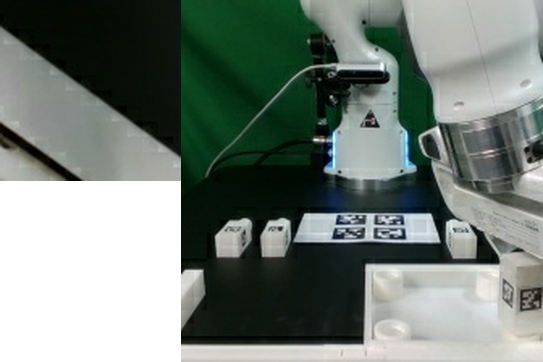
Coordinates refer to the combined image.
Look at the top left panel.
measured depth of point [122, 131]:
12 cm
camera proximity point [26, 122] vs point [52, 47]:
Point [26, 122]
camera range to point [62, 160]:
12 cm
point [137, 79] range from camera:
15 cm
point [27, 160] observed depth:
12 cm
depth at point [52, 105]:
12 cm
